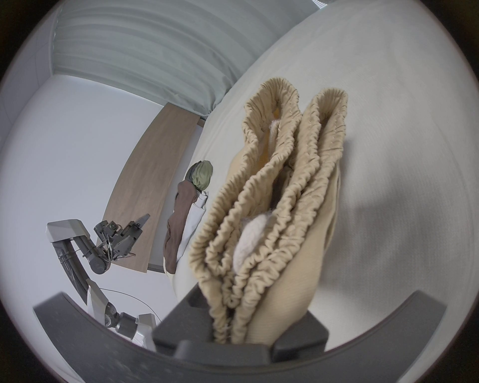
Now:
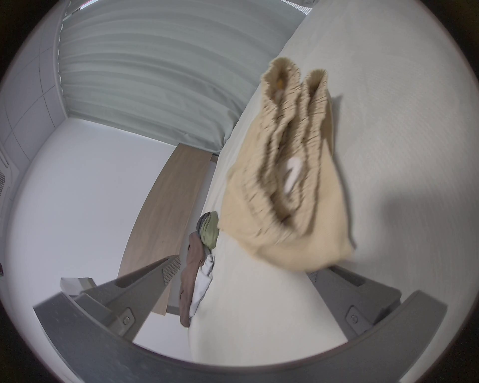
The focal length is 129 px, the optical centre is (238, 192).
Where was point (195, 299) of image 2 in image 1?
[185, 235]
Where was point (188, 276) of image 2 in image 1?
[177, 218]
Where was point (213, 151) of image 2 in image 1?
[201, 114]
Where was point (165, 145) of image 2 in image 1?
[152, 103]
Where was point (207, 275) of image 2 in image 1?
[201, 207]
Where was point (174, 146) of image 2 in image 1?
[161, 105]
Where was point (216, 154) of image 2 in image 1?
[204, 118]
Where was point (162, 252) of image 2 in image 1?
[145, 207]
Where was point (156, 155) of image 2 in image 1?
[142, 113]
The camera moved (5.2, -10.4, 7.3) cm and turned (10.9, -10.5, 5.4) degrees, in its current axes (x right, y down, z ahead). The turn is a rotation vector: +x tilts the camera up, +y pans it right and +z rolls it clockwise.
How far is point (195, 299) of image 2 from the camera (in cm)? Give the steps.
Match in image 1: (185, 235)
Lens distortion: too large to triangulate
Depth by eye ≈ 33.8 cm
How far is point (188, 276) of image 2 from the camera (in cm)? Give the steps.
Match in image 1: (177, 218)
Lens distortion: too large to triangulate
Depth by eye ≈ 41.7 cm
